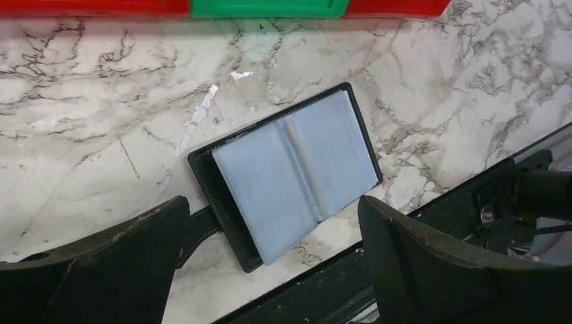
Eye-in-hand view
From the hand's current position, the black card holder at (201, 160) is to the left.
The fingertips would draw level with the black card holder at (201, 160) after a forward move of 0.055 m.
